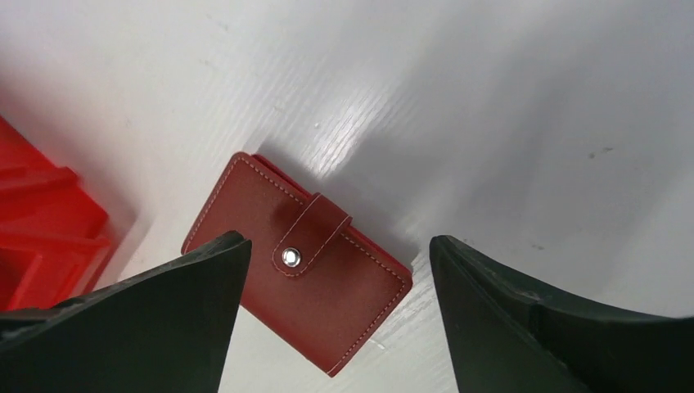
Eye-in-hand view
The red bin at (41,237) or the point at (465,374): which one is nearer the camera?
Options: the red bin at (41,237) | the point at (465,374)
the point at (465,374)
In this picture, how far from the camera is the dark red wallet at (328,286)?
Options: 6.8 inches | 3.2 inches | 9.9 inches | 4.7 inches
6.8 inches
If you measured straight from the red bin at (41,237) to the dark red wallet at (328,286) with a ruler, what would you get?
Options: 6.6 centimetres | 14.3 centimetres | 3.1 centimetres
14.3 centimetres
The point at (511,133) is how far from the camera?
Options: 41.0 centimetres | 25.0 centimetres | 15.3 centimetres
15.3 centimetres
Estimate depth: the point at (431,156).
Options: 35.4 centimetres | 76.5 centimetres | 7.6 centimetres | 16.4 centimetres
16.4 centimetres
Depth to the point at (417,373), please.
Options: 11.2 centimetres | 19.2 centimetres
19.2 centimetres
